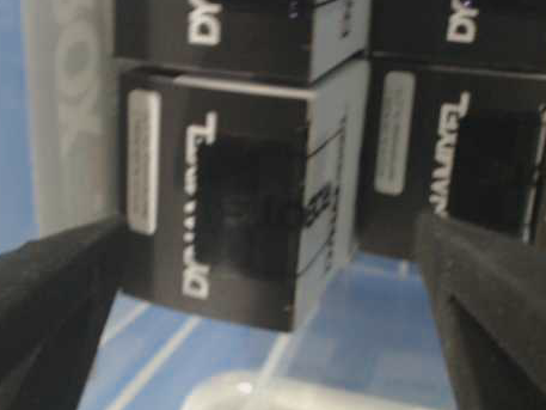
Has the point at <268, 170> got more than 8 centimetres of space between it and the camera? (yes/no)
Yes.
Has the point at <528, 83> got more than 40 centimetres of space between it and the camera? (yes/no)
No.
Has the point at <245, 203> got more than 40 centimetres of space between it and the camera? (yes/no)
No.
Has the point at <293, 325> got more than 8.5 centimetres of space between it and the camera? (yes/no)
Yes.
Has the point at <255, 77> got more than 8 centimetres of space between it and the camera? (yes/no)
Yes.
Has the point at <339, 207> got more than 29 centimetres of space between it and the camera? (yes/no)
No.
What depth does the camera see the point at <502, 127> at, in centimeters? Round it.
Roughly 21 centimetres.
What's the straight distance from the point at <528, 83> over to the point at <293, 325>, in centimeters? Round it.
Roughly 9 centimetres.
